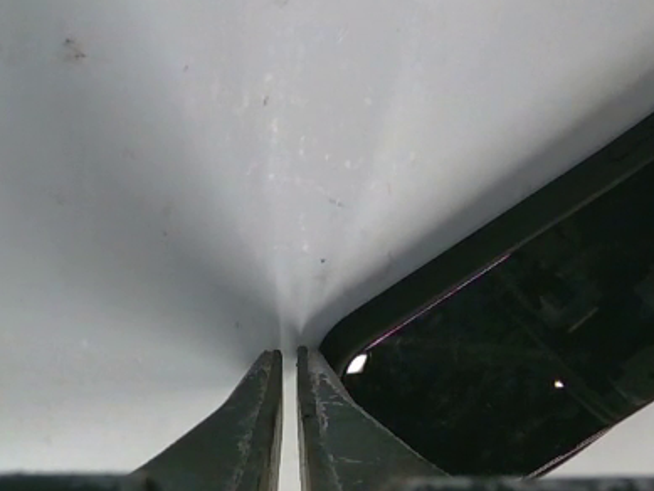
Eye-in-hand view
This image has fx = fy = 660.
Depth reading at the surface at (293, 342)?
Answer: Roughly 144 mm
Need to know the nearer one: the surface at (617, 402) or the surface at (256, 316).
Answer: The surface at (256, 316)
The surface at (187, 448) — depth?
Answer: Roughly 87 mm
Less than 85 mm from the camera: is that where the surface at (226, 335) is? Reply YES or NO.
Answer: NO
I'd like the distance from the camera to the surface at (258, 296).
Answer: Roughly 136 mm
